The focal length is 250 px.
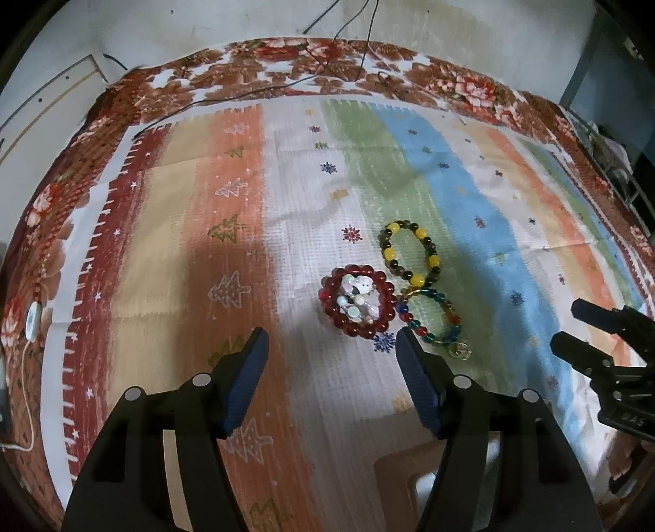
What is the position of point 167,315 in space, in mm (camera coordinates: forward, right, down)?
(197, -154, 42)

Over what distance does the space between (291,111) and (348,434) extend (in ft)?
1.607

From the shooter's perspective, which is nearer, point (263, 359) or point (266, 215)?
point (263, 359)

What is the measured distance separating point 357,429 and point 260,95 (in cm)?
58.3

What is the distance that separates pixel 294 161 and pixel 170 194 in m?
0.176

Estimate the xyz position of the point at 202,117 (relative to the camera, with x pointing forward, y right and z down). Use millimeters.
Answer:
(372, -248, -294)

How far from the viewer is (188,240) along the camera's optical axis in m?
0.240

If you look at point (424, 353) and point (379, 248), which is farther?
point (379, 248)

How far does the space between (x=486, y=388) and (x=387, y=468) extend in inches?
4.81

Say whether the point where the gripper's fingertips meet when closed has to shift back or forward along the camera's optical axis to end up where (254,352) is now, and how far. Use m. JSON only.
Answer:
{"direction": "back", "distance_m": 0.032}

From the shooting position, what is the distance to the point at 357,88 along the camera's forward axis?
494mm

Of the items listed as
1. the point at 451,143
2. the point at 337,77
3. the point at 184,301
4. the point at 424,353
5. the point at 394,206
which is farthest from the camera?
the point at 337,77

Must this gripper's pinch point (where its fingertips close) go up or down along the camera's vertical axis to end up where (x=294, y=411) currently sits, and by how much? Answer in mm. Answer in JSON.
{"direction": "down", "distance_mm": 74}

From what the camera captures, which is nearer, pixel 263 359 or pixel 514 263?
pixel 263 359

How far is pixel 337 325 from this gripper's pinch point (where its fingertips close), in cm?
8.6

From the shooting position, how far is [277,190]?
287mm

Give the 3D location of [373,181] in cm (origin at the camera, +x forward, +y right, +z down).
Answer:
(31.6, 5.6, -11.8)

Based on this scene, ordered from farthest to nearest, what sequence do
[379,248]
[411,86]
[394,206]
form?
[411,86] > [394,206] > [379,248]

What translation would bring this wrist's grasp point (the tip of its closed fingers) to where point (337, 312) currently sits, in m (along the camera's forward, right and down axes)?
(0.090, 0.006, 0.003)

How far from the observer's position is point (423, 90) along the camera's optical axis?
56.5 cm

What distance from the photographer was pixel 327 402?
0.588 ft

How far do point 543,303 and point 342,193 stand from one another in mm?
310

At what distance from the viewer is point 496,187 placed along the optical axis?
35.9 cm

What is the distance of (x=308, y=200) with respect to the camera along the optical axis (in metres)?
0.284

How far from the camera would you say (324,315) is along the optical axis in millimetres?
218

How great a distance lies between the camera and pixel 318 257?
0.248m

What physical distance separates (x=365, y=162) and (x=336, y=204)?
0.341ft
